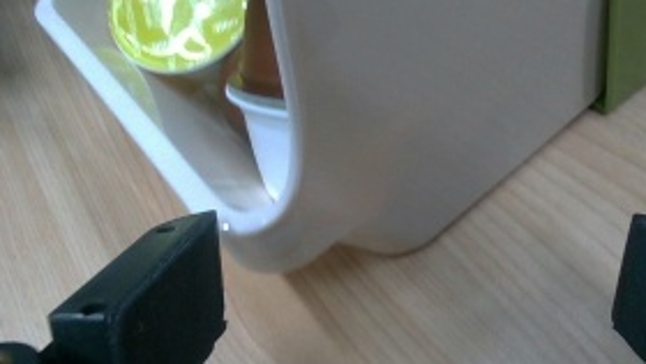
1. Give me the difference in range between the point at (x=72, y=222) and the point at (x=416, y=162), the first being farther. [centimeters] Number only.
6.3
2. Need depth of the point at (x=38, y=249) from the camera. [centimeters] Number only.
17.8
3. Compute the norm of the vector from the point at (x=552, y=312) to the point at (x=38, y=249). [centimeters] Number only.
16.8
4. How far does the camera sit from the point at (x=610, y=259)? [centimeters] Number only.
14.2
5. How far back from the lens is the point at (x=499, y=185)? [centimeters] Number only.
16.7
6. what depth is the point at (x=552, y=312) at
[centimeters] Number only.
13.5
